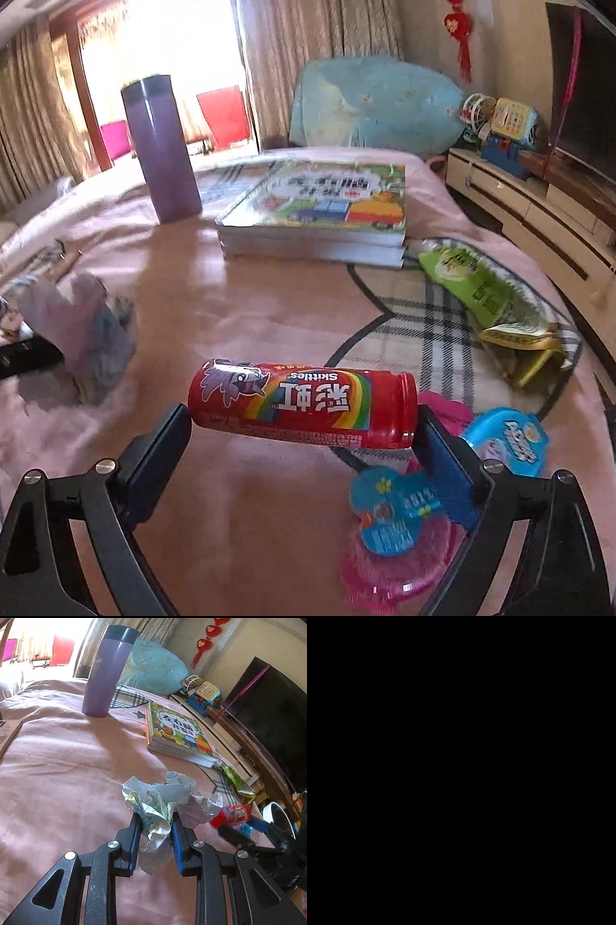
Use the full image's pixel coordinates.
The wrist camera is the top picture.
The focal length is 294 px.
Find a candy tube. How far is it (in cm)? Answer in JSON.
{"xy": [305, 403], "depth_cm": 10.1}
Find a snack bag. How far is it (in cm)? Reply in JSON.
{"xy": [486, 294], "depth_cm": 15.0}
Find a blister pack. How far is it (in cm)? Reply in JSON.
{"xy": [400, 517], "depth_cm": 8.8}
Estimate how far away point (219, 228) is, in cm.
24.3
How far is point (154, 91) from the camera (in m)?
0.224
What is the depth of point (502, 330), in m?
0.127
